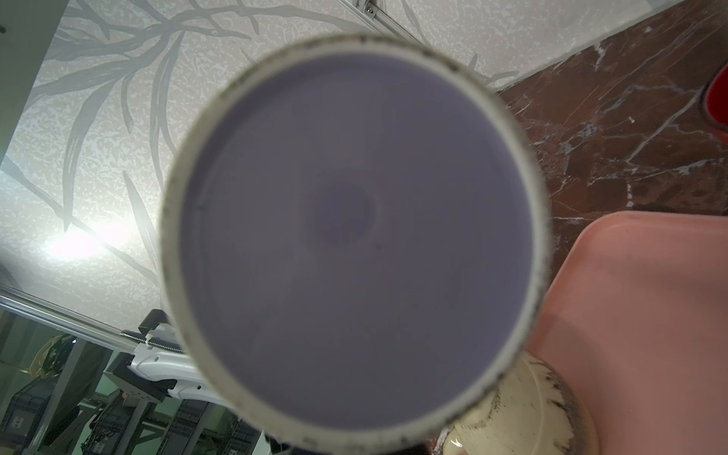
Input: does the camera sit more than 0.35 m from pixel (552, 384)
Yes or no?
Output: no
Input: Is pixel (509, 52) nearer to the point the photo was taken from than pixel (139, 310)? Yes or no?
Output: yes
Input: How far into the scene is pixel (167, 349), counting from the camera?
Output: 0.363 m
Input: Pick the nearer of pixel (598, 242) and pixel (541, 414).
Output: pixel (541, 414)
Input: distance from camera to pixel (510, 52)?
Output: 0.557 m
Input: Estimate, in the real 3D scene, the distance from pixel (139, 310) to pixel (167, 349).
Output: 0.476 m
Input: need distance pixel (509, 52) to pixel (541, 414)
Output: 0.644 m
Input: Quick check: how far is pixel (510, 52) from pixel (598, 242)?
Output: 0.477 m
